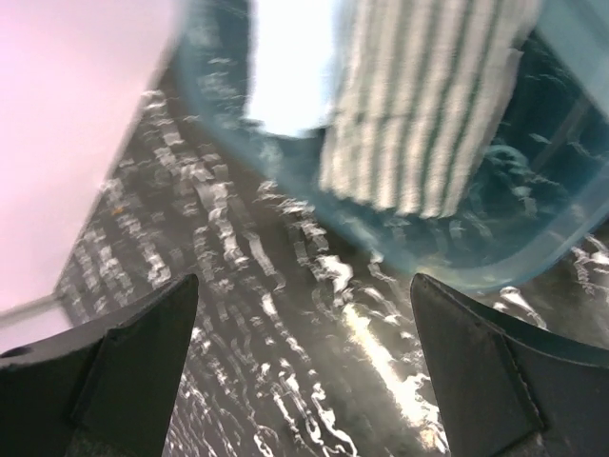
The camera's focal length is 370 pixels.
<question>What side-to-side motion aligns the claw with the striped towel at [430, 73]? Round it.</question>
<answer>I'd say 7 cm right.</answer>
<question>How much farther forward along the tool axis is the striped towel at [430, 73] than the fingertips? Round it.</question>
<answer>The striped towel at [430, 73]: 13 cm.</answer>
